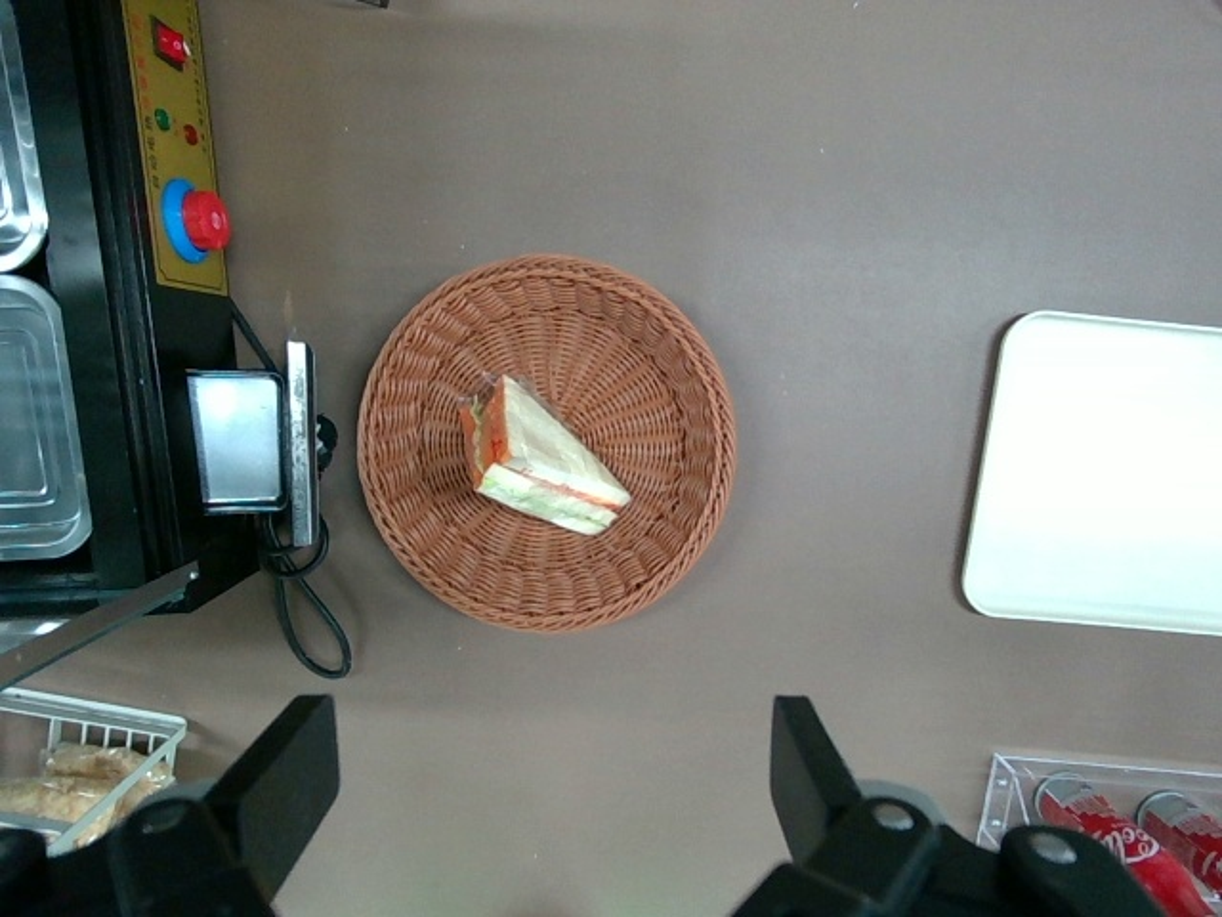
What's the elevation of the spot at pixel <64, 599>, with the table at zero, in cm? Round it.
13
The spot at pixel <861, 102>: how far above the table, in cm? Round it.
0
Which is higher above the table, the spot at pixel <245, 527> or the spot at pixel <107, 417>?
spot at pixel <107, 417>
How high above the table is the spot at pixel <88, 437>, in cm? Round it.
13
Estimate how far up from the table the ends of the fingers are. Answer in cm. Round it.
47
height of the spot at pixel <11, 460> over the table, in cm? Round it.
11
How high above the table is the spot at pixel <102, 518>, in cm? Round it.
13
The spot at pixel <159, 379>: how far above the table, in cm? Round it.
12
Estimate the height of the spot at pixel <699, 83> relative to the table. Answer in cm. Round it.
0
